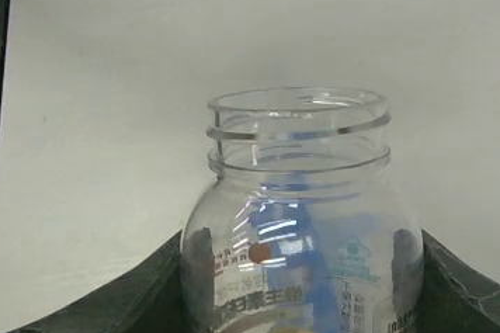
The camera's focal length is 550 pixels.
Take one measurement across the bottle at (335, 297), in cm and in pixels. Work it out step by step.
Physical span ≈ 4.5 cm
Opposite edges: (184, 297), (417, 297)
Apparent span = 417 - 184 = 233 px
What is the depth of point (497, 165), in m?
0.369
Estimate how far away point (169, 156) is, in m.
0.379
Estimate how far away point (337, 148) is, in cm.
9.7
